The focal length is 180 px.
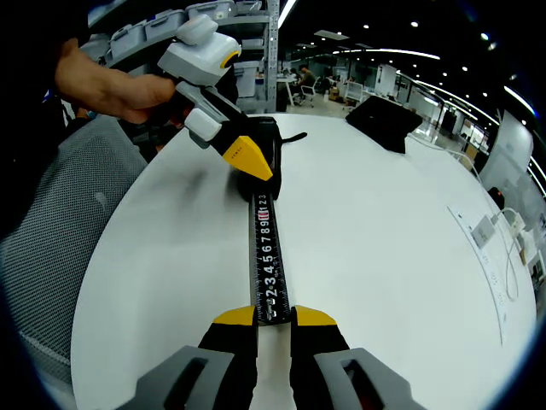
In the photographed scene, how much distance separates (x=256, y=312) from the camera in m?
0.10

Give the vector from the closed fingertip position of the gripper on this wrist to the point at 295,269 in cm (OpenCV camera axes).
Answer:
(1.4, -1.6, 2.9)

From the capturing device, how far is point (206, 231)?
18.1cm

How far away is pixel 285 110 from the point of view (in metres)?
3.28

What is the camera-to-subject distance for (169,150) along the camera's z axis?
331mm

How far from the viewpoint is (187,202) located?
0.21 metres

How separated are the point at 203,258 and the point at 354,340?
0.495 feet

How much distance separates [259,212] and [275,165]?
0.185 feet

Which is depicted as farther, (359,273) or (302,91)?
(302,91)

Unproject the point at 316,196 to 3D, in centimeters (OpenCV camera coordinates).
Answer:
(5.1, -2.8, 22.5)

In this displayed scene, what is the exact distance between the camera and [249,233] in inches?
6.91

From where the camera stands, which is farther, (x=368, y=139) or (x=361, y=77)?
(x=361, y=77)

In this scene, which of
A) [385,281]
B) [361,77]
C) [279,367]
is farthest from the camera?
[361,77]

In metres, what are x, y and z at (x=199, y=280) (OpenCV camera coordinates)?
(-0.067, 0.055, 0.142)

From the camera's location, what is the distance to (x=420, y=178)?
29.1cm

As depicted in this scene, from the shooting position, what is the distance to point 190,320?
0.382 ft

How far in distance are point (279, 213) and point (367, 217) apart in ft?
0.36

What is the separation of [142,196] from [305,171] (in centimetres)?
25.6

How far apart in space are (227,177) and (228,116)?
0.09m

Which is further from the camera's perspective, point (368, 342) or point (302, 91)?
point (302, 91)

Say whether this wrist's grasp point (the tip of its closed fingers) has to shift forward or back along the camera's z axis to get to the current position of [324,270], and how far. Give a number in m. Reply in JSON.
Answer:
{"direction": "forward", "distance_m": 0.029}

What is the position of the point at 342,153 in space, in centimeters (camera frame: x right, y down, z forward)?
(13.1, -12.7, 32.1)

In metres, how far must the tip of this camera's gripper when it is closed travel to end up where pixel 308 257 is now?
0.05

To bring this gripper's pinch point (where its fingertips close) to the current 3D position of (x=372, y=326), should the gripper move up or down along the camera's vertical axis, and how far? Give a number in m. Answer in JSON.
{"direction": "down", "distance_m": 0.029}

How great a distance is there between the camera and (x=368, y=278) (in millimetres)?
148

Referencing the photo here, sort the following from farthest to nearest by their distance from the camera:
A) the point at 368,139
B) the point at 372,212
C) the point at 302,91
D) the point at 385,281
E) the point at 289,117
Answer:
1. the point at 302,91
2. the point at 289,117
3. the point at 368,139
4. the point at 372,212
5. the point at 385,281

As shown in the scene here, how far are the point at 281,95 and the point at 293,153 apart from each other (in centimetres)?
393.2
